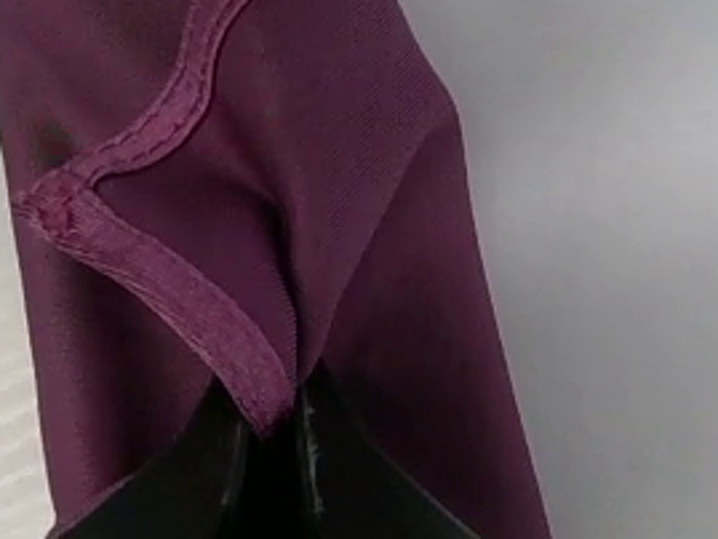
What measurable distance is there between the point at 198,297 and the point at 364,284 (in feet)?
0.095

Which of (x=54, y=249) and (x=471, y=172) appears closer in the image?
(x=54, y=249)

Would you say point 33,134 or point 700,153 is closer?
point 33,134

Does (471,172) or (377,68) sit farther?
(471,172)

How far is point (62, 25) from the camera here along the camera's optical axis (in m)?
0.152

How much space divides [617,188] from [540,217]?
15 millimetres

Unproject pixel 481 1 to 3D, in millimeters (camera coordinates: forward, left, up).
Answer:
(194, -22, 49)

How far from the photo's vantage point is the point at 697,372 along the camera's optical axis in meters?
0.179

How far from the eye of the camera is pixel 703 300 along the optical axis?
182mm

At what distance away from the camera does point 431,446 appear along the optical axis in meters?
0.145

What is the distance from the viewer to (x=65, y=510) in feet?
0.501

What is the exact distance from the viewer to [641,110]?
0.190 m

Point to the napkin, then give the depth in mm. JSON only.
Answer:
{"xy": [233, 182], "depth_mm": 137}

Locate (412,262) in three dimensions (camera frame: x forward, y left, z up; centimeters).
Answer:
(14.8, -0.7, 0.1)

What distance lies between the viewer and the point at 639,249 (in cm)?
18.4

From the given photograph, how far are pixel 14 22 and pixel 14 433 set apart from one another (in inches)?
2.73

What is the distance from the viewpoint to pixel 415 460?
0.145m

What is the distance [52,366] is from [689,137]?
116mm
